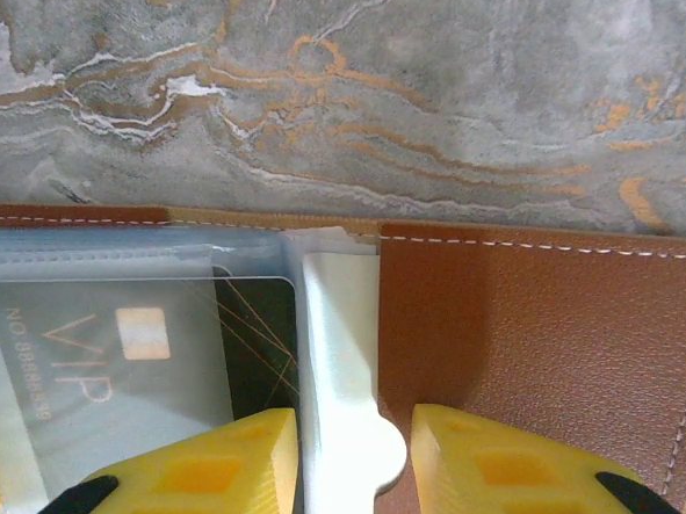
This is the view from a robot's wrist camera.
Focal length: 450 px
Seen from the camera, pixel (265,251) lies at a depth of 83 millimetres.
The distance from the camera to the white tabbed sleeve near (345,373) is 88 millimetres.
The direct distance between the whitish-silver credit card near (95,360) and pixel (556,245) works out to 88 millimetres.
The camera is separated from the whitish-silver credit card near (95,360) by 89 millimetres.
